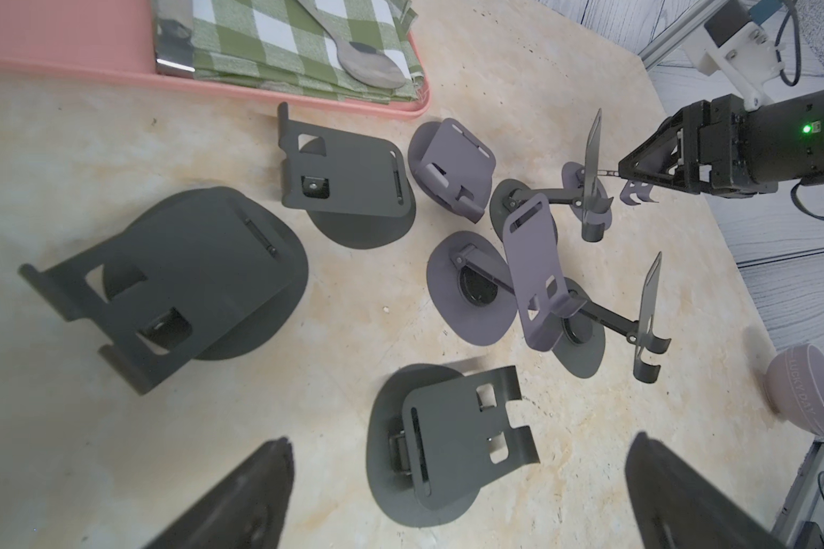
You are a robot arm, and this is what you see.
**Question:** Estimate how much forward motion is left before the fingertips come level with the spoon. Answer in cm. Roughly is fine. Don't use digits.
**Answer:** Twenty-three centimetres

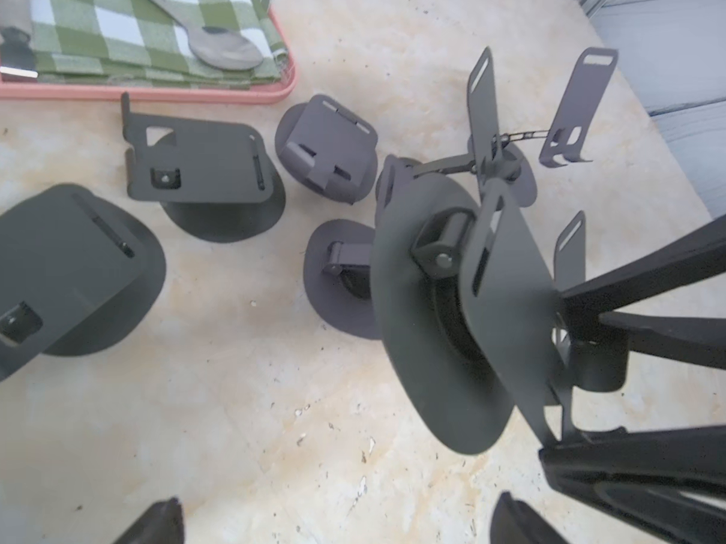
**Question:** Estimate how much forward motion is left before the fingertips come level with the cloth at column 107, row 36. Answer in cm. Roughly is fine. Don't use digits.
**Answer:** Twenty-two centimetres

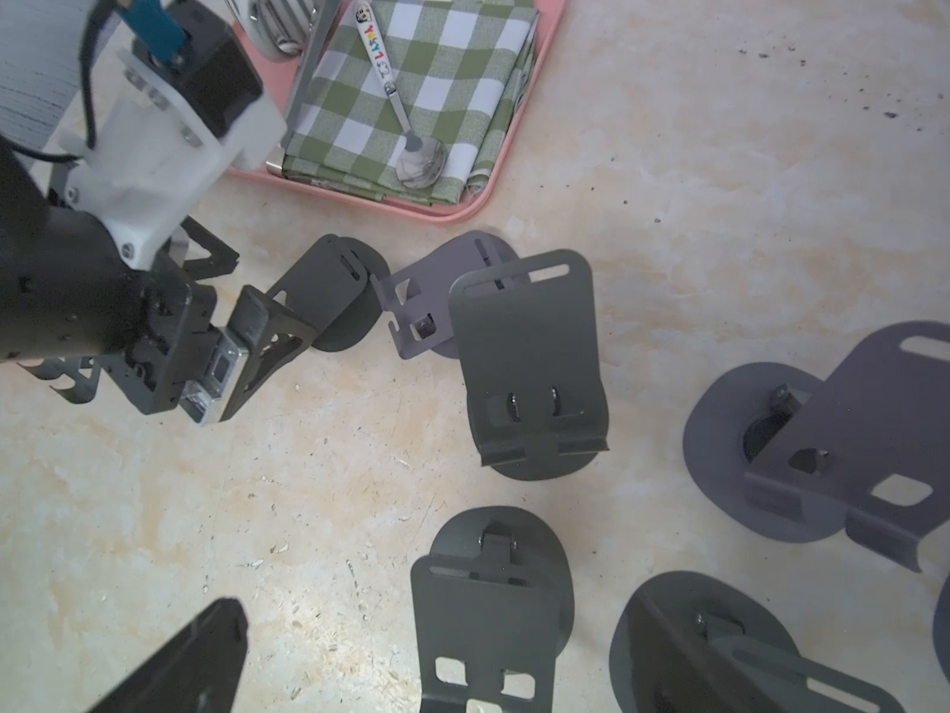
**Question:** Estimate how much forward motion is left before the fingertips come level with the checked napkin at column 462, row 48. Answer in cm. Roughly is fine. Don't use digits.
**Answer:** Thirty-one centimetres

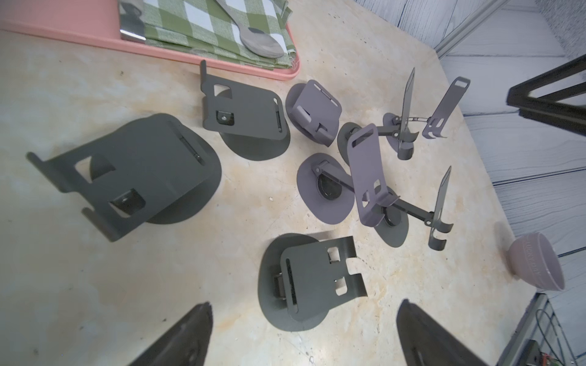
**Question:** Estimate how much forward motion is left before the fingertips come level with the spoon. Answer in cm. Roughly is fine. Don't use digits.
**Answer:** Twenty-two centimetres

